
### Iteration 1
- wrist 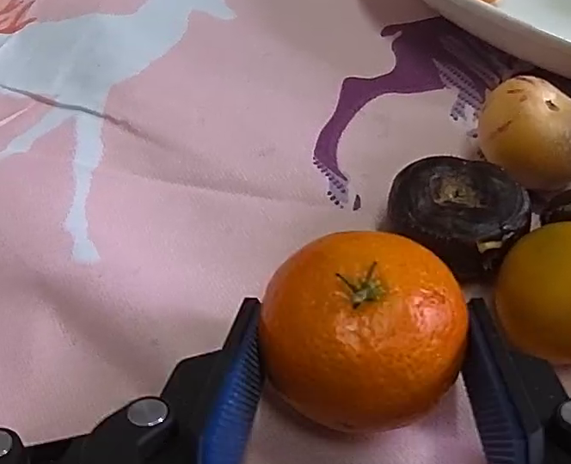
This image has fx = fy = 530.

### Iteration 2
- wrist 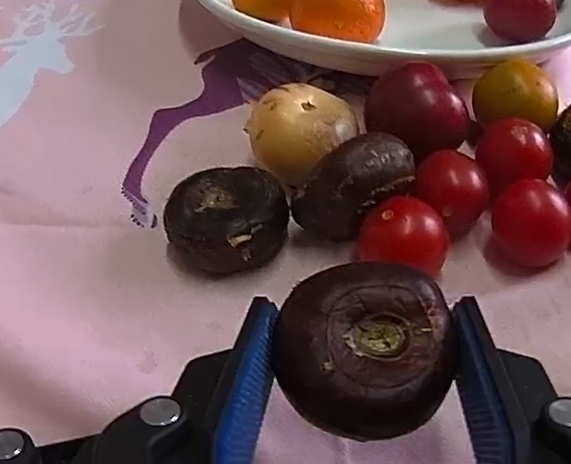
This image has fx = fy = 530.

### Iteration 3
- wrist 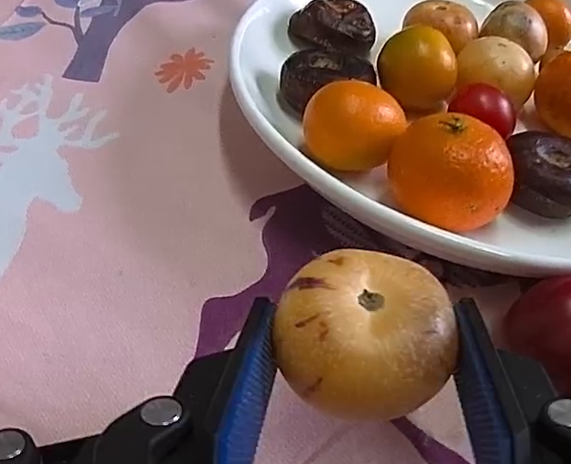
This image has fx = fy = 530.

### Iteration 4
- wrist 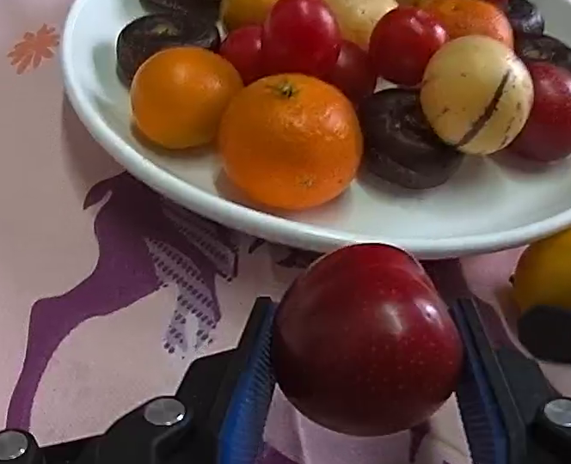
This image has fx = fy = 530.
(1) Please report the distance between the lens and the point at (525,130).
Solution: approx. 17.9 cm
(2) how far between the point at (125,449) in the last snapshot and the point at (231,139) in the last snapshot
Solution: approx. 10.2 cm
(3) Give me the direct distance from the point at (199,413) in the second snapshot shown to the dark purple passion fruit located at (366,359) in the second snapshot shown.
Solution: approx. 3.7 cm
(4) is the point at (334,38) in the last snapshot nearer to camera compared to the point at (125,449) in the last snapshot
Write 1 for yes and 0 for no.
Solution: 0
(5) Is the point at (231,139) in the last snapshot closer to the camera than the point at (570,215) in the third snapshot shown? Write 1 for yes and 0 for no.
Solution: 1
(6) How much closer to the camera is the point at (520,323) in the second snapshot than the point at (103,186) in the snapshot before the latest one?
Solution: 5.4 cm
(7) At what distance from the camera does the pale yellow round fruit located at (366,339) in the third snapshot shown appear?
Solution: approx. 10.4 cm
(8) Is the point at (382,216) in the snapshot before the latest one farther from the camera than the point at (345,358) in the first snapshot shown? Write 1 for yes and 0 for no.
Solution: 1
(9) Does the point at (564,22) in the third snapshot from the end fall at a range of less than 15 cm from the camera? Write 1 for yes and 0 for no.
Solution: 0
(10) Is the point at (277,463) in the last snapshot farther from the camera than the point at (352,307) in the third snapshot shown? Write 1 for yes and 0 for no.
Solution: 1
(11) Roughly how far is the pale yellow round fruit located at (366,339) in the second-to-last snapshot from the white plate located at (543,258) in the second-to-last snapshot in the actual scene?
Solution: approx. 7.5 cm
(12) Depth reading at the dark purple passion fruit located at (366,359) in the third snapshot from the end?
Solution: approx. 10.5 cm
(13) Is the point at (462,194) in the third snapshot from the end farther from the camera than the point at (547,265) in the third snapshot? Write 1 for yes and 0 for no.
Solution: 1
